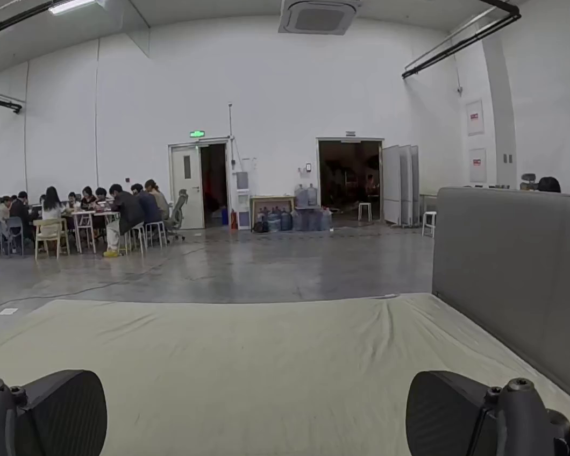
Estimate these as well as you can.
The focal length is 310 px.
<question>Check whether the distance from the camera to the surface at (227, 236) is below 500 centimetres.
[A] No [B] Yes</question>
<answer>A</answer>
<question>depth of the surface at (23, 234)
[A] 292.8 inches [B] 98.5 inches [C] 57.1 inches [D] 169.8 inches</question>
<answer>D</answer>
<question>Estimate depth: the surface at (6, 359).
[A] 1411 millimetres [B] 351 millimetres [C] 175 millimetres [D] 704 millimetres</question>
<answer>D</answer>
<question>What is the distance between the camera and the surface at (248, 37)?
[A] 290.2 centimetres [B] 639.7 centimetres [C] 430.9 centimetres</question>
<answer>B</answer>
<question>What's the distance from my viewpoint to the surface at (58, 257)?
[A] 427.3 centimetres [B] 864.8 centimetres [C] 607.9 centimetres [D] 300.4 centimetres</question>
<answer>A</answer>
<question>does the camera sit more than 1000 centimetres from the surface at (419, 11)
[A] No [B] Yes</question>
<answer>A</answer>
